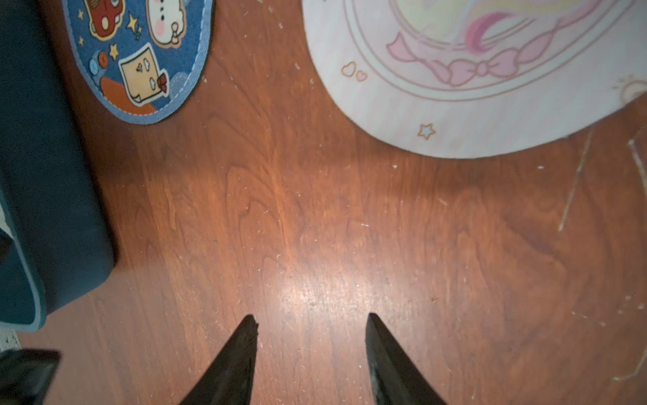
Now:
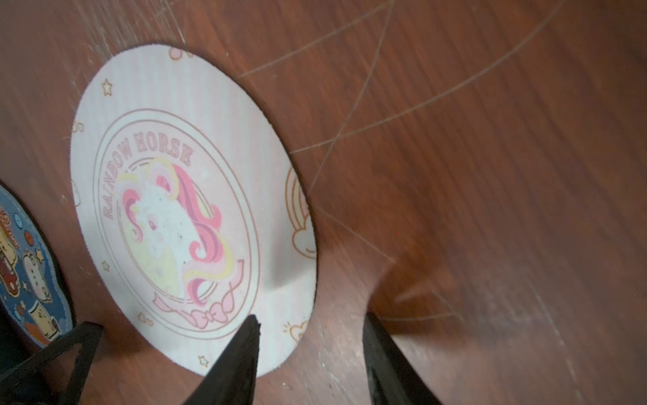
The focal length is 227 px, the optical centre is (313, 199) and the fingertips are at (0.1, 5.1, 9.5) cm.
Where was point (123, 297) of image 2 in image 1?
[329, 41]
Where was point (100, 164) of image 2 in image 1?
out of view
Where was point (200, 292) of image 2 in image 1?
[490, 32]
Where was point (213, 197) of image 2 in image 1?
out of view
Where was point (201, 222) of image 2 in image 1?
out of view
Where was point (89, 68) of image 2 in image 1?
out of view
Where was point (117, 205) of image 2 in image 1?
out of view
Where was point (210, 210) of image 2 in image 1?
out of view
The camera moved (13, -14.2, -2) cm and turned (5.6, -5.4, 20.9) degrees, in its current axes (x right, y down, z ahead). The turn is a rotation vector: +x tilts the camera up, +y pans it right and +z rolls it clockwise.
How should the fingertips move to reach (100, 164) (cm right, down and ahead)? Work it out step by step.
Match in image 1: out of view, so can't triangulate
Depth by eye: about 13.6 cm
Right of the camera: about -12.8 cm
Down from the camera: about -1.9 cm
Offset = (right, down, depth) - fingertips = (-12.8, -1.9, 13.6) - (0.1, 5.1, 9.5) = (-12.9, -7.0, 4.1) cm
Is that point where the fingertips would close? no
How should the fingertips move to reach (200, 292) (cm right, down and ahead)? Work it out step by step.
Match in image 1: (490, 32)
Lens distortion: small
Corrected for the turn = (490, 32) rotated by (-5.6, 5.4, -20.9) degrees = (442, 1)
Disparity in y = 1 - 292 = -291 px
Pixels from centre = 1 - 199 = -198 px
Depth = (focal length * move down - pixels from centre * move ahead) / disparity = (227 * (-14.2) - (-198) * (-2)) / (-291) = (-3223.4 - 396) / (-291) = -3619.4 / (-291) = 12.4 cm
Right of the camera: about -6.2 cm
Down from the camera: about 4.7 cm
Offset = (right, down, depth) - fingertips = (-6.2, 4.7, 12.4) - (0.1, 5.1, 9.5) = (-6.3, -0.4, 2.9) cm
Is that point where the fingertips would close? no
